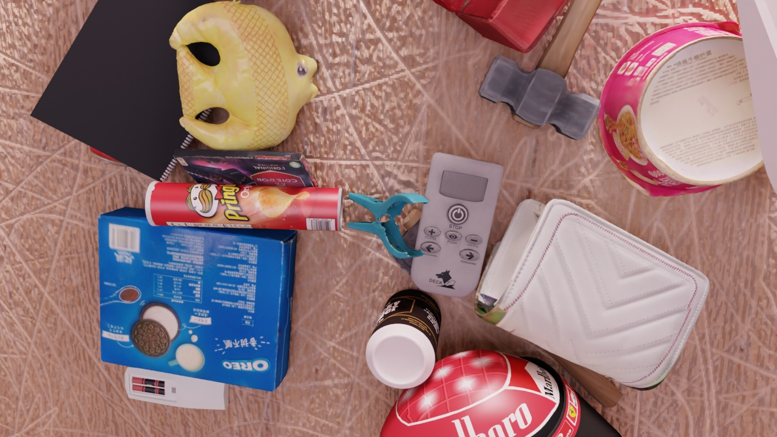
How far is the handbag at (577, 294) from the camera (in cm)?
57.7
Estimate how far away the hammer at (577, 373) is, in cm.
64.1
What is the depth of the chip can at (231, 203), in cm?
64.1
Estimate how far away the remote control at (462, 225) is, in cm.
58.7
